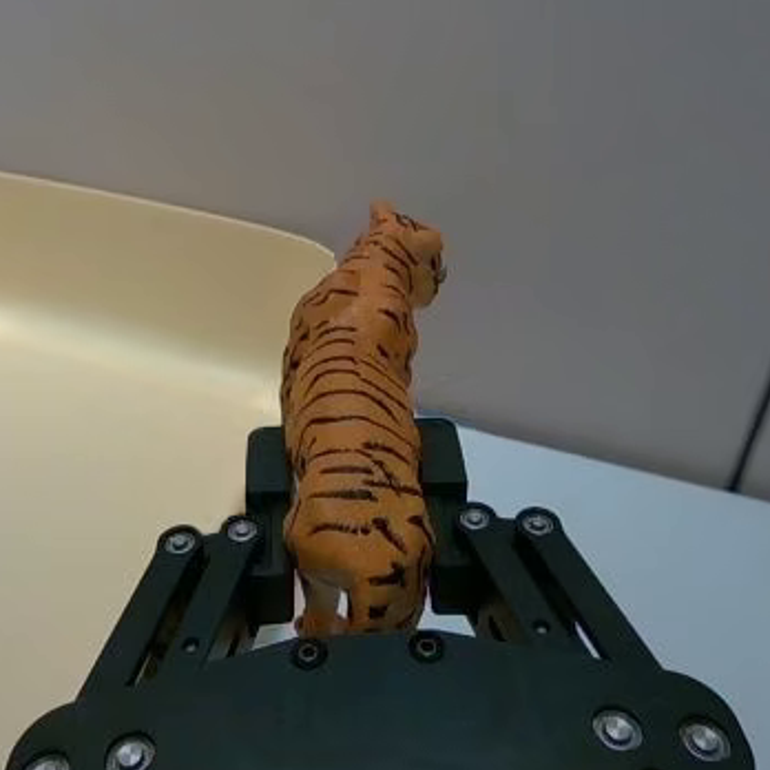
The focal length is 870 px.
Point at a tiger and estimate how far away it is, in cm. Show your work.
Pixel: (361, 399)
Opposite edges: (282, 417), (414, 423)
Apparent size = √((414 − 282)² + (423 − 417)²) = 132 px
Actual size ≈ 2.4 cm
Distance from the camera = focal length × actual size ÷ apparent size = 870 × 2.4 ÷ 132 = 15.8 cm
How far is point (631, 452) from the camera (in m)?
0.410
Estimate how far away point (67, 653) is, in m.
0.289
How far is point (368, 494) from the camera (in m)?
0.147
